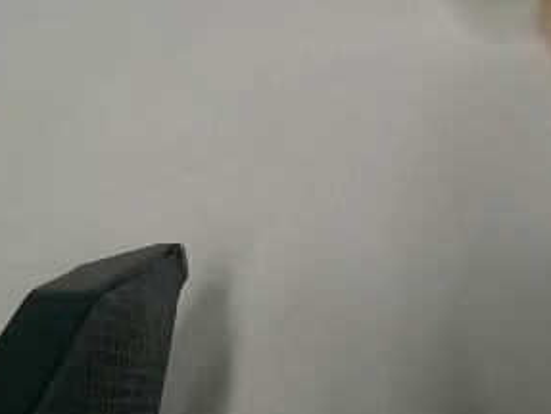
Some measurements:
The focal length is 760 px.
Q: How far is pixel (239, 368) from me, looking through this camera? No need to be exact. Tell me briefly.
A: Looks like 11 centimetres.
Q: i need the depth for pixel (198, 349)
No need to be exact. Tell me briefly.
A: The camera is 11 centimetres from pixel (198, 349).
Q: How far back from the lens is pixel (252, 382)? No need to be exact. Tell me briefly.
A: Depth: 11 centimetres.
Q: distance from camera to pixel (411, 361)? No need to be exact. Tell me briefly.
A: It's roughly 11 centimetres from the lens.
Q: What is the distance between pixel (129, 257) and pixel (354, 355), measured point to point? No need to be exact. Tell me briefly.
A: Just about 4 centimetres.
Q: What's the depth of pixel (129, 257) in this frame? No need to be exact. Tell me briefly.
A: Estimated at 9 centimetres.
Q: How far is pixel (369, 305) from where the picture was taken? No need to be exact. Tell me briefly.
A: The depth is 12 centimetres.
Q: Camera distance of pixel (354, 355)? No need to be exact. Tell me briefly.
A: Somewhere near 11 centimetres.
